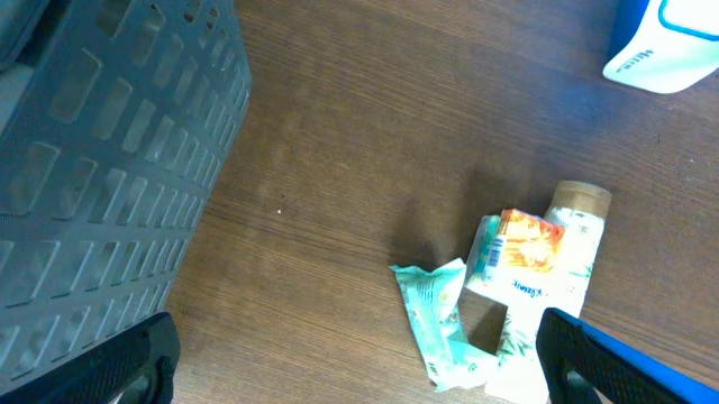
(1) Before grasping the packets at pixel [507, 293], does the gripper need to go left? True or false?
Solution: false
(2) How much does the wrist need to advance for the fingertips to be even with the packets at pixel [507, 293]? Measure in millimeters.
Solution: 178
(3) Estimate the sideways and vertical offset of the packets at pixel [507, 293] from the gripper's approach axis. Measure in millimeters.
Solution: right 128, then down 137
